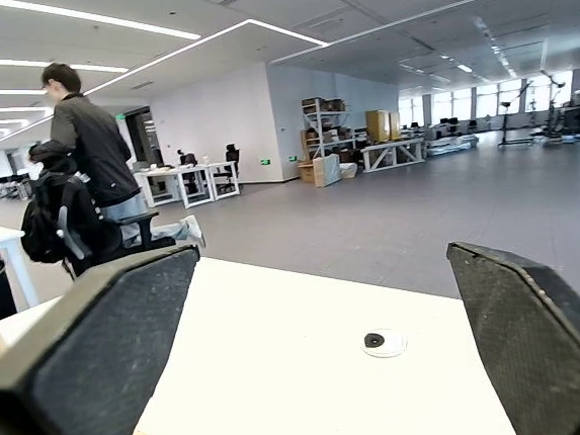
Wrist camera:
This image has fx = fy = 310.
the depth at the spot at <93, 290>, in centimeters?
6.4 cm.
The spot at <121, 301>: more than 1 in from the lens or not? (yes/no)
yes
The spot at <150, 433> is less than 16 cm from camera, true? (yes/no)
no
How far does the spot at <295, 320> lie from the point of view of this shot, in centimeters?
The camera is 46.8 cm from the spot at <295, 320>.
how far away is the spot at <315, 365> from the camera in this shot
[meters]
Estimated at 0.367 m.
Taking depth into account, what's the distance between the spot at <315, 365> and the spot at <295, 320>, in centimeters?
About 10.7 cm, straight-line.
